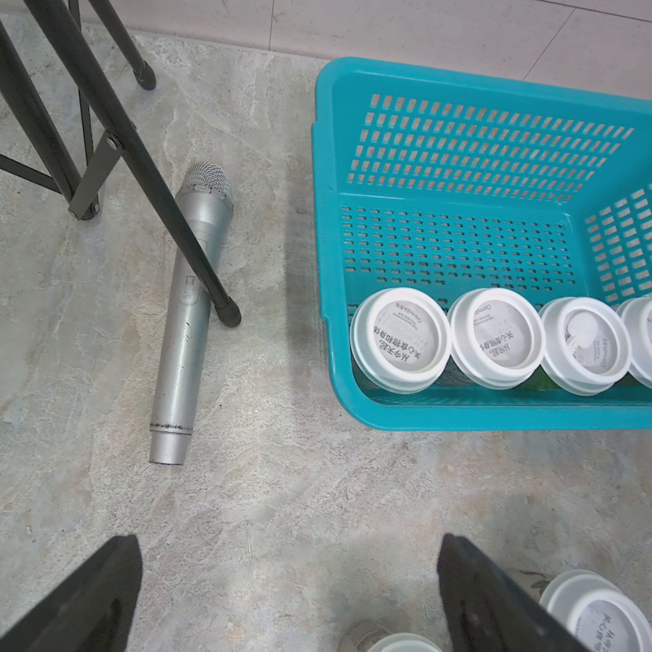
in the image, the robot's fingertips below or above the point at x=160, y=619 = above
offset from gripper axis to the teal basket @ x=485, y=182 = 19.4 cm to the right / 5.4 cm up
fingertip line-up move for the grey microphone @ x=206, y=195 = 7.0 cm to the left / 5.1 cm up
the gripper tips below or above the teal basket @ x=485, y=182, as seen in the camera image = below
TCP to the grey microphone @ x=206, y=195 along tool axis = 24.9 cm
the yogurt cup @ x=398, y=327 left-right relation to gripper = right
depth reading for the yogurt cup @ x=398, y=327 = 25.9 cm
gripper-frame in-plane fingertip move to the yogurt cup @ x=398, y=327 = 7.5 cm to the right / 2.2 cm down
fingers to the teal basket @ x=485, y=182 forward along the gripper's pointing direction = 33.2 cm
